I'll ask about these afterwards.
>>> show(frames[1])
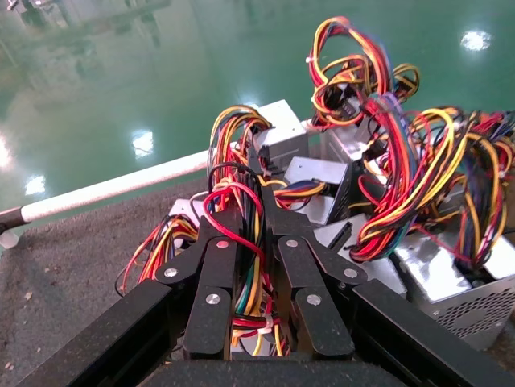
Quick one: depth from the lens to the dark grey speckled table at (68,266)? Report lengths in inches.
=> About 20.6 in.
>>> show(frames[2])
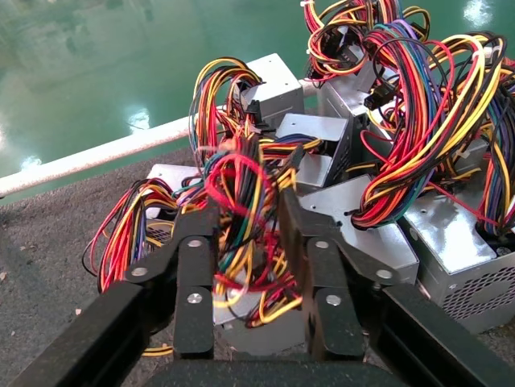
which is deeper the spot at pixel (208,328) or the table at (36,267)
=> The table at (36,267).
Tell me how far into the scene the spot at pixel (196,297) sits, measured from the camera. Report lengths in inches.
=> About 3.7 in.
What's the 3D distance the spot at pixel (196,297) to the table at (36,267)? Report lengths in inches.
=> About 18.6 in.
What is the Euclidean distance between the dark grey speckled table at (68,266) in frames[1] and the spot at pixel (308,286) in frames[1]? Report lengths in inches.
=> About 20.9 in.
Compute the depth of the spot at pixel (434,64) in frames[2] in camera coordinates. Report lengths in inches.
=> About 8.5 in.
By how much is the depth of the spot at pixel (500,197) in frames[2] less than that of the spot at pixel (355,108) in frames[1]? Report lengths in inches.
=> 7.7 in.
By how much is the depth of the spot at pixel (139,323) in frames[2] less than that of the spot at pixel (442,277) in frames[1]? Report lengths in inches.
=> 7.6 in.
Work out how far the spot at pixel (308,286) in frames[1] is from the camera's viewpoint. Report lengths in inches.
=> About 4.0 in.
